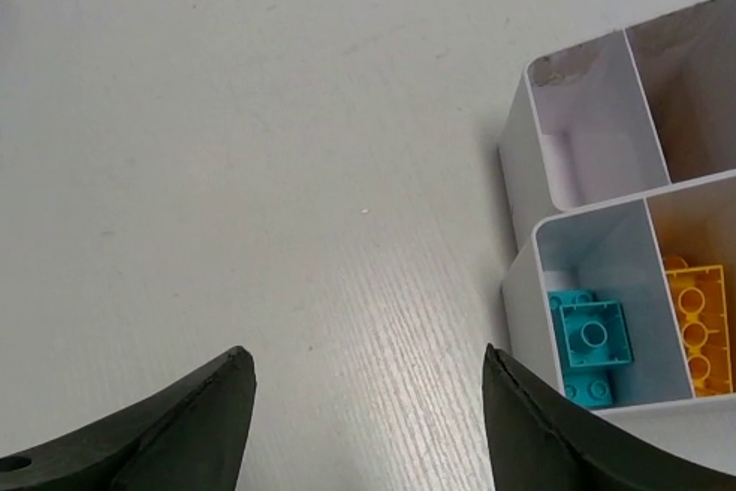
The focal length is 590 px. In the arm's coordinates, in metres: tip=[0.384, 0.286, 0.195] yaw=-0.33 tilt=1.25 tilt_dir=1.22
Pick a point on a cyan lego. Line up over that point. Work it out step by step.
Cyan lego: at (590, 342)
Where the gripper would land: (354, 445)
Error right in the picture ≈ 0.117 m
Error up in the picture ≈ 0.048 m
Picture right, in the arm's axes = (cos(yaw), sin(yaw)) = (cos(-0.33), sin(-0.33)) = (0.946, -0.324)
Picture up, in the arm's axes = (-sin(yaw), cos(yaw)) = (0.324, 0.946)
Move = error right × picture right + error up × picture up = 0.117 × (0.946, -0.324) + 0.048 × (0.324, 0.946) = (0.126, 0.007) m
Target = tip + move = (0.384, 0.286) + (0.126, 0.007) = (0.510, 0.293) m
Length of the move = √(0.126² + 0.007²) = 0.126 m
Lined up to begin with (within 0.02 m)? 0.126 ≥ 0.02, so no
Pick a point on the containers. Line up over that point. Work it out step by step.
Containers: at (519, 154)
Where the gripper would land: (354, 445)
Error right in the picture ≈ 0.087 m
Error up in the picture ≈ 0.156 m
Picture right, in the arm's axes = (cos(yaw), sin(yaw)) = (cos(-0.33), sin(-0.33)) = (0.946, -0.324)
Picture up, in the arm's axes = (-sin(yaw), cos(yaw)) = (0.324, 0.946)
Move = error right × picture right + error up × picture up = 0.087 × (0.946, -0.324) + 0.156 × (0.324, 0.946) = (0.133, 0.119) m
Target = tip + move = (0.384, 0.286) + (0.133, 0.119) = (0.517, 0.405) m
Length of the move = √(0.133² + 0.119²) = 0.178 m
Lined up to begin with (within 0.02 m)? 0.178 ≥ 0.02, so no
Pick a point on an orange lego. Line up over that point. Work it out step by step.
Orange lego: at (699, 327)
Where the gripper would land: (354, 445)
Error right in the picture ≈ 0.162 m
Error up in the picture ≈ 0.050 m
Picture right, in the arm's axes = (cos(yaw), sin(yaw)) = (cos(-0.33), sin(-0.33)) = (0.946, -0.324)
Picture up, in the arm's axes = (-sin(yaw), cos(yaw)) = (0.324, 0.946)
Move = error right × picture right + error up × picture up = 0.162 × (0.946, -0.324) + 0.050 × (0.324, 0.946) = (0.169, -0.005) m
Target = tip + move = (0.384, 0.286) + (0.169, -0.005) = (0.553, 0.281) m
Length of the move = √(0.169² + (-0.005)²) = 0.169 m
Lined up to begin with (within 0.02 m)? 0.169 ≥ 0.02, so no
